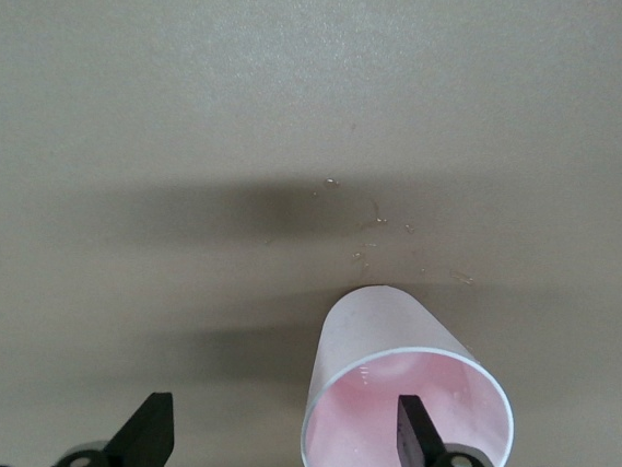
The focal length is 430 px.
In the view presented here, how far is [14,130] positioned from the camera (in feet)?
0.641

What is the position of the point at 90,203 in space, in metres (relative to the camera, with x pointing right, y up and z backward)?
(-0.107, 0.014, -0.205)

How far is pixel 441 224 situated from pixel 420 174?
2.8 cm

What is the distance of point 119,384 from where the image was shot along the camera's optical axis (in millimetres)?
233

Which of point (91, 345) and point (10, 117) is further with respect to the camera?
point (91, 345)

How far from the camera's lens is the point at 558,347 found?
23.1cm

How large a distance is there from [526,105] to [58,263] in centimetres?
24.0

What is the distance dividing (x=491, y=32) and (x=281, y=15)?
0.092m

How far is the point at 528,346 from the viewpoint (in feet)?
0.757

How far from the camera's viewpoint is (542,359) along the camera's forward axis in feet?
0.764

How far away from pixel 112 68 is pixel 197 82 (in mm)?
38

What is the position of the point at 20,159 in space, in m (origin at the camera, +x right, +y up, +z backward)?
(-0.136, 0.035, -0.199)

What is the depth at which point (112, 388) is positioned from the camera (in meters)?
0.233

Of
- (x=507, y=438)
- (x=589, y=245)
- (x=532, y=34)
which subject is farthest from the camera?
(x=589, y=245)

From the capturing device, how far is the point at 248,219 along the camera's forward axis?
0.208 metres

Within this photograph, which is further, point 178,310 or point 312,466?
point 178,310

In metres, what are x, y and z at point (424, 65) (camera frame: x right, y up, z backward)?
(0.051, 0.075, -0.191)

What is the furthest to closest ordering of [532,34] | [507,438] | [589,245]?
[589,245], [532,34], [507,438]

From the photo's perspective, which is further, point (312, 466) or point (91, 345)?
point (91, 345)

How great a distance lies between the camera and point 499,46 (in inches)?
7.44

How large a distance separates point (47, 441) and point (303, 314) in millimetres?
171

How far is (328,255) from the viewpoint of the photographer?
8.43 inches

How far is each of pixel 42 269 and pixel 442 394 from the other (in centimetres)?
20.7
